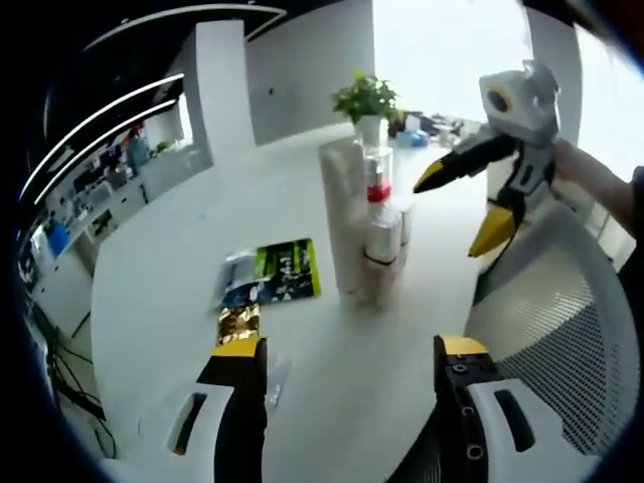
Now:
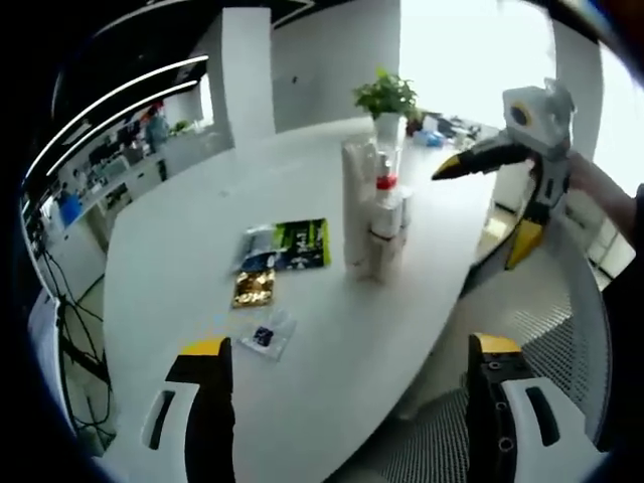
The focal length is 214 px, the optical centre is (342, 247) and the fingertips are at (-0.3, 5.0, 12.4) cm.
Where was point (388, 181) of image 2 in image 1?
[381, 191]
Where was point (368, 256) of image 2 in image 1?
[365, 282]
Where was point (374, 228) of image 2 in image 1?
[370, 252]
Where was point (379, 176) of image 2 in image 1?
[370, 186]
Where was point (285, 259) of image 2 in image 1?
[269, 290]
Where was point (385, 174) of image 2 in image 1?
[377, 183]
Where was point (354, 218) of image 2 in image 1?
[344, 239]
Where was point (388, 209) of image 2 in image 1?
[385, 228]
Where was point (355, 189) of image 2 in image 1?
[342, 204]
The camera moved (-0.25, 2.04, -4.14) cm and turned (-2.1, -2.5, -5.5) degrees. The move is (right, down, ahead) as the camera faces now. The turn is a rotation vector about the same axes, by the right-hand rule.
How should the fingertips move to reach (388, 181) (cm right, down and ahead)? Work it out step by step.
In image 1: (381, 191)
Lens distortion: small
With the camera's turn undone = (381, 191) rotated by (2.1, 2.5, 5.5) degrees = (397, 187)
Disparity in x = 397 - 388 = 9 px, too small to triangulate
Estimated depth: about 23.8 cm
Right of the camera: about 5.5 cm
Down from the camera: about -7.7 cm
From the fingertips = (right, down, depth) - fingertips = (5.5, -7.7, 23.8) - (-0.3, 5.0, 12.4) = (5.8, -12.7, 11.4) cm
If I closed now, would that point be between the fingertips? no
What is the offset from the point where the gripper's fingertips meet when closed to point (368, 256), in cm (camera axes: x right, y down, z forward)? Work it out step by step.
In image 1: (365, 282)
Lens distortion: small
With the camera's turn undone = (365, 282) rotated by (2.1, 2.5, 5.5) degrees = (371, 277)
Disparity in y = 277 - 256 = 21 px
Pixels from centre = 277 - 247 = 30 px
Depth = (focal length * move down - pixels from centre * move ahead) / disparity = (214 * 2.04 - 30 * (-4.14)) / 21 = (436.56 - (-124.2)) / 21 = 560.76 / 21 = 26.7 cm
Right of the camera = (x - centre x) * depth / focal length = (368 - 342) * 26.7 / 214 = 3.2 cm
Down from the camera = (y - centre y) * depth / focal length = (256 - 247) * 26.7 / 214 = 1.1 cm
From the fingertips = (right, down, depth) - fingertips = (3.2, 1.1, 26.7) - (-0.3, 5.0, 12.4) = (3.5, -3.9, 14.3) cm
If I closed now, would that point be between the fingertips? no
